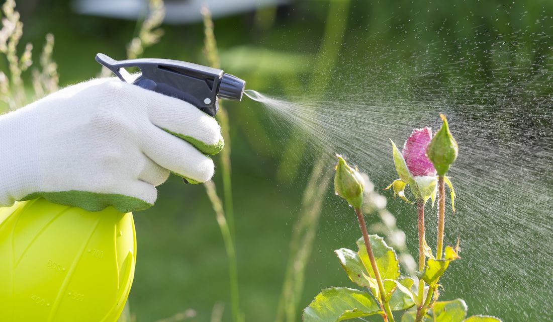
**Question:** Longest side of the green rose bud seen at (442, 149) — how long?
[A] 1.0 inches
[B] 2.0 inches
[C] 1.4 inches
**Answer:** C

**Question:** What's the physical length of the spray nozzle seen at (180, 80)?
[A] 4.5 inches
[B] 2.6 inches
**Answer:** A

**Question:** Check whether the green rose bud seen at (442, 149) measures more than 1.8 inches from side to side.
[A] Yes
[B] No
**Answer:** B

**Question:** From this photo, how wide is the spray nozzle seen at (180, 80)?
[A] 0.5 inches
[B] 2.2 inches
[C] 1.1 inches
**Answer:** C

